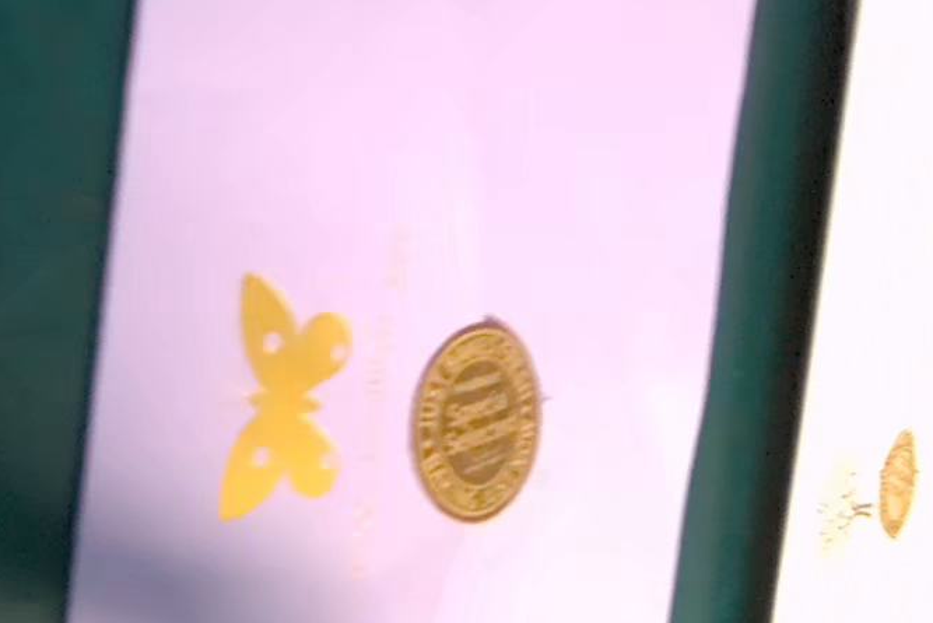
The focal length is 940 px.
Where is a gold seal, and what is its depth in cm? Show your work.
Position in the image: (474, 426)
Edges: (476, 324), (476, 522)
Span in pixels = 522 - 324 = 198 px
Actual span ≈ 2.5 cm
Depth = focal length × actual span / span in pixels = 940 × 2.5 / 198 = 11.9 cm
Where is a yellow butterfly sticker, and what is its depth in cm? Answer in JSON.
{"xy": [287, 413], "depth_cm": 10.5}
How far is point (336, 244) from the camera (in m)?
0.11
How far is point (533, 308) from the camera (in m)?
0.13
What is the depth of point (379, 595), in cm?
11.8
